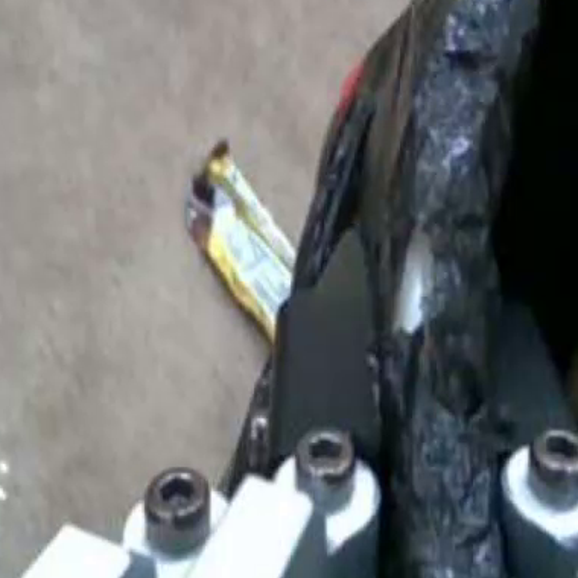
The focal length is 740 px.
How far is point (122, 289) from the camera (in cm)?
51.7
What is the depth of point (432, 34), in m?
0.12
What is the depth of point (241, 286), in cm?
53.7
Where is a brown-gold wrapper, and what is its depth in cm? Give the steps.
Pixel: (245, 239)
Endpoints: (209, 262), (274, 222)
Apparent size = √((274 − 209)² + (262 − 222)²) = 76 px
Real size ≈ 6.1 cm
Distance = focal length × real size ÷ apparent size = 740 × 6.1 ÷ 76 = 59.4 cm
